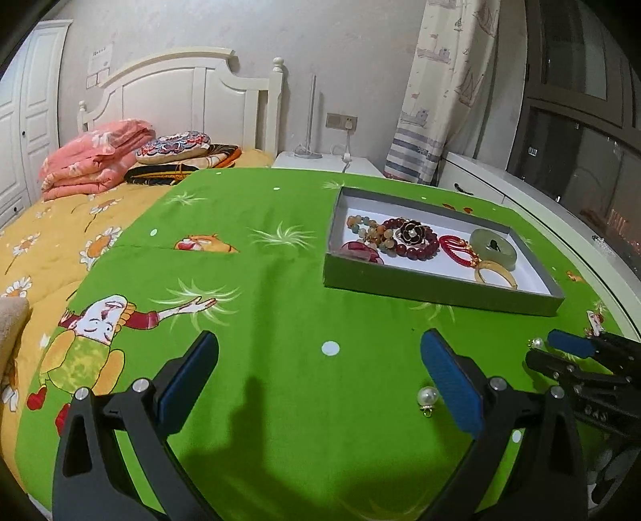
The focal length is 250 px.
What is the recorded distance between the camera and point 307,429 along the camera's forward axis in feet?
0.383

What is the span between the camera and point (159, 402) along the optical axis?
59 mm

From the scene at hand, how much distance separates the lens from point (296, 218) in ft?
1.010

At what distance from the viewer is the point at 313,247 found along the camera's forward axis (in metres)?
0.259

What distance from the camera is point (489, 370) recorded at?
15.0 cm

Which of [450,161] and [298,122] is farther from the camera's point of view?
[298,122]

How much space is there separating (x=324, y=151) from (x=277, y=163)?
37.9 cm

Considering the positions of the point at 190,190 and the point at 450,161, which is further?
the point at 450,161

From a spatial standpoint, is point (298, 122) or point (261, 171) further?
point (298, 122)

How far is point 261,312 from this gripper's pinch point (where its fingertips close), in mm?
67

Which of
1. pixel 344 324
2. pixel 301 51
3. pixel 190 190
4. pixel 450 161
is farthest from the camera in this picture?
pixel 301 51

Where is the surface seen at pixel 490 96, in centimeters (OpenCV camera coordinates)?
(75.6, -73.7, 70.3)

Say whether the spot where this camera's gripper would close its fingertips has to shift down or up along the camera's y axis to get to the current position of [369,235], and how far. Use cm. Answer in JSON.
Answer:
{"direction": "up", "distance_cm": 6.5}

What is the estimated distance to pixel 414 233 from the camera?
27.0 centimetres

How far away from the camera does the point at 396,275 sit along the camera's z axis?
194mm

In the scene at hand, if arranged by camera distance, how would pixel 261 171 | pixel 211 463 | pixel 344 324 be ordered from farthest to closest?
1. pixel 261 171
2. pixel 344 324
3. pixel 211 463

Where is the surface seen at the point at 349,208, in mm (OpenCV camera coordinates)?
(41, -77, 340)

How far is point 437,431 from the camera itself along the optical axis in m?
0.115

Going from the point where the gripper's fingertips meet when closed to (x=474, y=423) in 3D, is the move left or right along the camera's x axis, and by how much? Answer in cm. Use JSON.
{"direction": "right", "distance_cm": 5.0}

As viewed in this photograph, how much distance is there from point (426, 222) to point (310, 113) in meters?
1.176

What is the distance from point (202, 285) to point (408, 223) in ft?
0.751

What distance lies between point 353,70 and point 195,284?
55.53 inches

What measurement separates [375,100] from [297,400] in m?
1.481

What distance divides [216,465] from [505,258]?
35.7 cm

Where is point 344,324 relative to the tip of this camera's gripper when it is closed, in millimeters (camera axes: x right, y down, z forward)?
(19, 11, 52)

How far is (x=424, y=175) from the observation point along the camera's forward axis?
942 mm

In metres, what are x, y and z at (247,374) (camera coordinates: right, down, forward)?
(-0.045, 0.069, 0.140)
